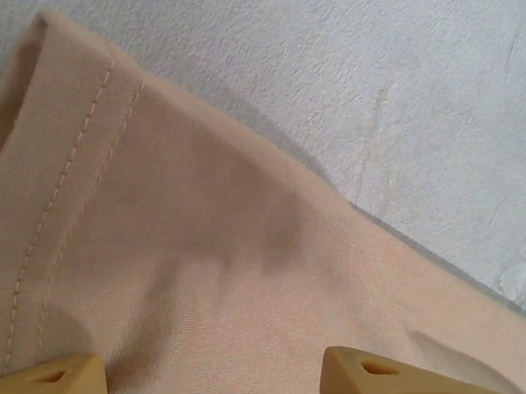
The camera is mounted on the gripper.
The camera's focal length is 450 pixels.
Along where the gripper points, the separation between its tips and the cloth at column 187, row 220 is 0.024 m.
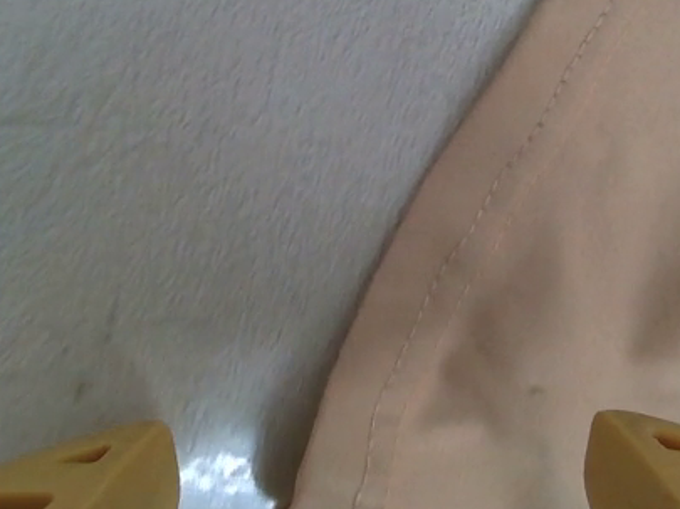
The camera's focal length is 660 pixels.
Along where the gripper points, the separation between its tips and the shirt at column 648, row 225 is 0.039 m.
